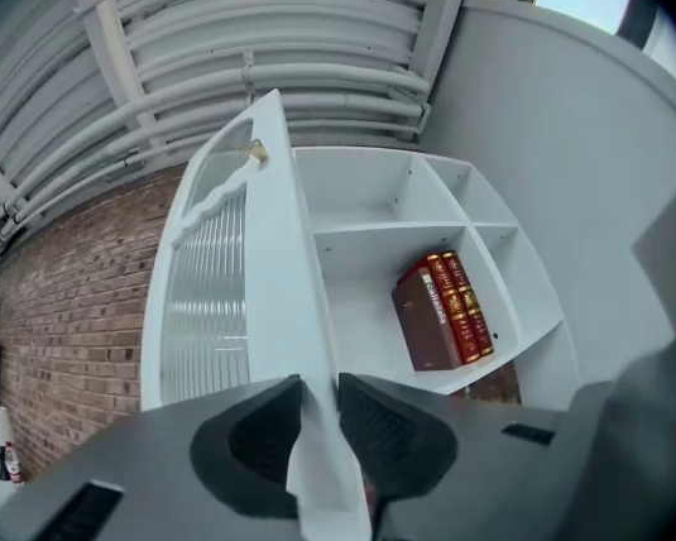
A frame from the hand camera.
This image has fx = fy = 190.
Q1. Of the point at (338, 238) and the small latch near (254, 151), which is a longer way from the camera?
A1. The point at (338, 238).

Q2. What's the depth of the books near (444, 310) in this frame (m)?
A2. 0.408 meters.

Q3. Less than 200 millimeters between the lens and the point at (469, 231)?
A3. No.

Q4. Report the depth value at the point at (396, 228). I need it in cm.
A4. 39.0 centimeters.

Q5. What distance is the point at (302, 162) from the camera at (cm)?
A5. 51.8 centimeters.

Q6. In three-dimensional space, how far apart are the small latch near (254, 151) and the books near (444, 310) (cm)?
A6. 45.5 centimeters.

